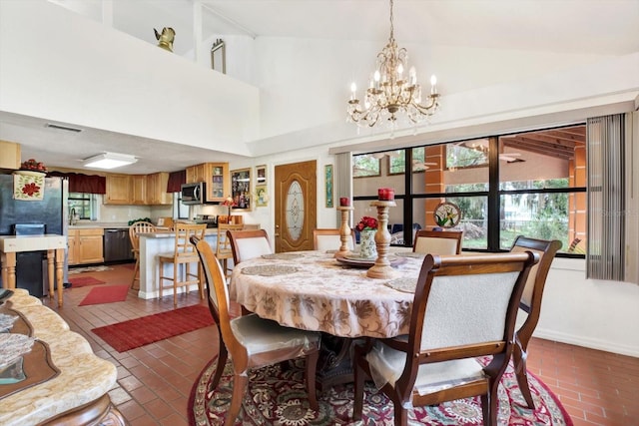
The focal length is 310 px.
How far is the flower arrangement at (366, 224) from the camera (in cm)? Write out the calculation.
Endpoints: (355, 225), (378, 225)
True size ≈ 14.1 cm
Apparent size = 378 - 355 = 23 px
Depth = focal length × true size / apparent size = 310 × 14.1 / 23 = 190.0 cm
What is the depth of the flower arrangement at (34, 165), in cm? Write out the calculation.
Endpoints: (20, 164), (46, 167)
True size ≈ 33.3 cm
Apparent size = √((46 - 20)² + (167 - 164)²) = 26 px
Depth = focal length × true size / apparent size = 310 × 33.3 / 26 = 397.0 cm
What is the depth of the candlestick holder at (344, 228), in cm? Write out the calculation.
Endpoints: (346, 206), (343, 256)
True size ≈ 37.7 cm
Apparent size = √((346 - 343)² + (256 - 206)²) = 50 px
Depth = focal length × true size / apparent size = 310 × 37.7 / 50 = 233.7 cm
